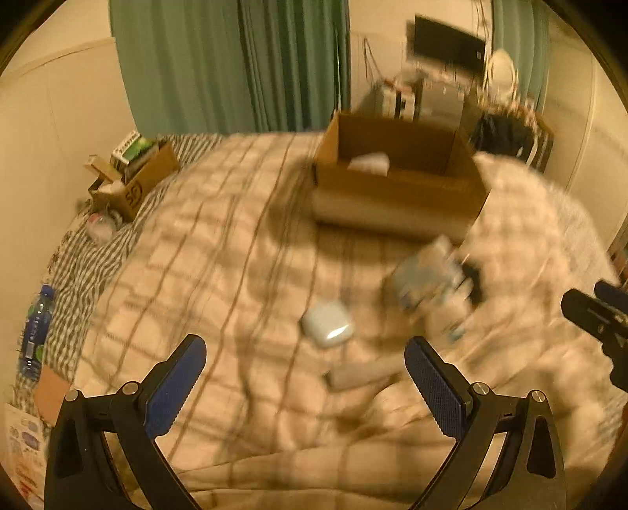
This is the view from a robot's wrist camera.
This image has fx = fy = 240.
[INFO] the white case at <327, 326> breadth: 5.2 centimeters.
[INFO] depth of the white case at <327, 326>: 24.8 centimeters.
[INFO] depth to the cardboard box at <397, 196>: 25.5 centimeters.
